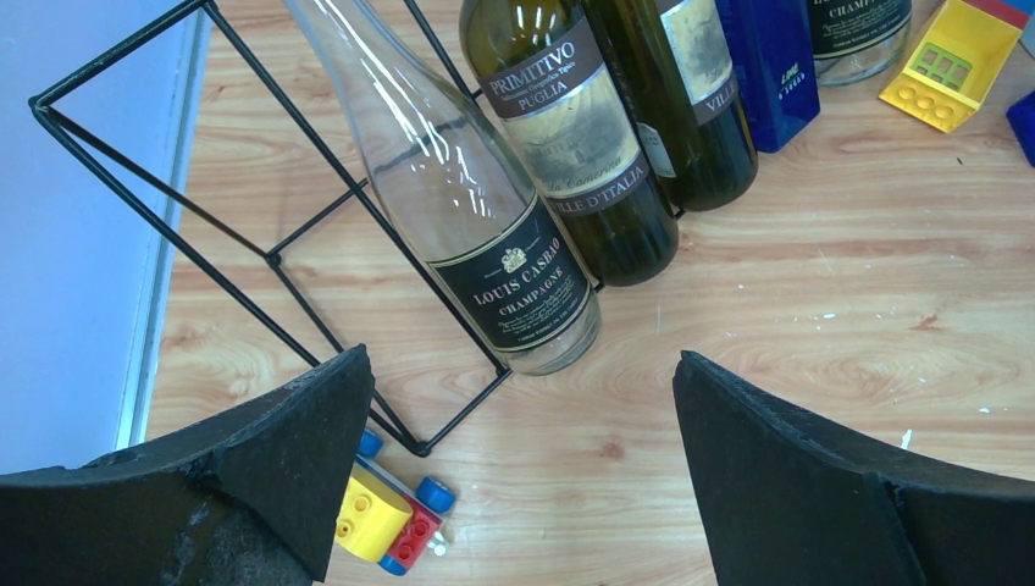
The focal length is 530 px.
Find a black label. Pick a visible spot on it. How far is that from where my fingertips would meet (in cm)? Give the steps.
Where the fingertips would meet: pixel (522, 359), depth ≈ 14.9 cm
Black label: pixel (519, 283), depth ≈ 30.0 cm
Ahead = object depth − fingertip depth = 30.0 − 14.9 = 15.1 cm
Right of the fingertips ≈ -0.3 cm
Down from the fingertips ≈ -2.5 cm
Straight-line distance = √(ahead² + right² + down²) = √(15.1² + (-0.3)² + (-2.5)²) = 15.3 cm
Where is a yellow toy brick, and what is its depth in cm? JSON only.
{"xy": [375, 513], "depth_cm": 29.4}
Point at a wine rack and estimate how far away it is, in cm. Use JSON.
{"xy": [59, 125], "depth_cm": 22.8}
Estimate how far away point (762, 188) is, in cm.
43.3
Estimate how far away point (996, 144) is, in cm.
44.0
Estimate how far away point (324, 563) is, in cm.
11.5
